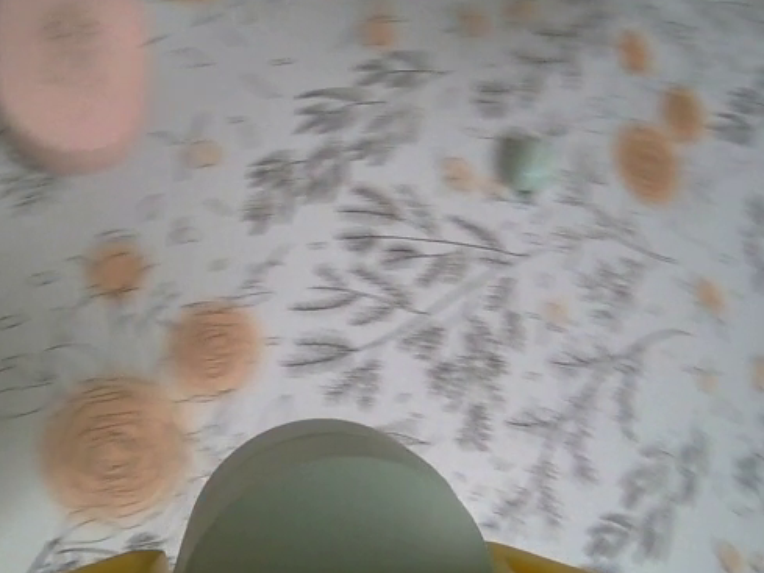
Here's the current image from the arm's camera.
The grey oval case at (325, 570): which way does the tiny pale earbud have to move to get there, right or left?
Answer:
Left
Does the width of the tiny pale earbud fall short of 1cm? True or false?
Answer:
False
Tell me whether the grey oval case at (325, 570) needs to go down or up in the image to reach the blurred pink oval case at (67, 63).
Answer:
Up
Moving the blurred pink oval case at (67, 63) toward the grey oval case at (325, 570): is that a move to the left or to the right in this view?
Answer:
Right
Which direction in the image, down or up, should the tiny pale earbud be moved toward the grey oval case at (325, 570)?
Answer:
Down
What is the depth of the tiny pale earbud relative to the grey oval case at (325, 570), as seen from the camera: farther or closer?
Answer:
Farther
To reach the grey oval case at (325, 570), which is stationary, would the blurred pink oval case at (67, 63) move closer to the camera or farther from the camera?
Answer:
Closer
